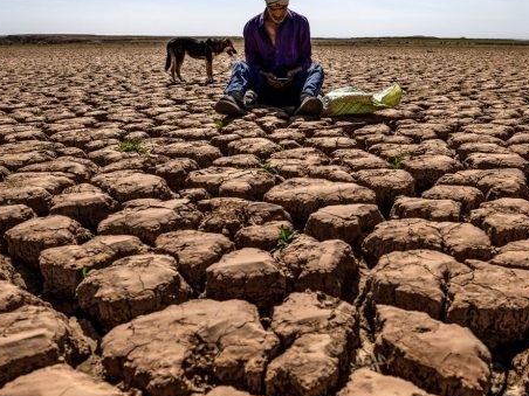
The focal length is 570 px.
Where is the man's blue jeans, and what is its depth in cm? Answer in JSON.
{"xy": [270, 94], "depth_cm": 428.9}
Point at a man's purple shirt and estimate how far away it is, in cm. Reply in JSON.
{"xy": [283, 47], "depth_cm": 419.4}
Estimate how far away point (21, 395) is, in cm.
153.5
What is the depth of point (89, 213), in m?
2.305
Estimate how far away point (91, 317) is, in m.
1.839
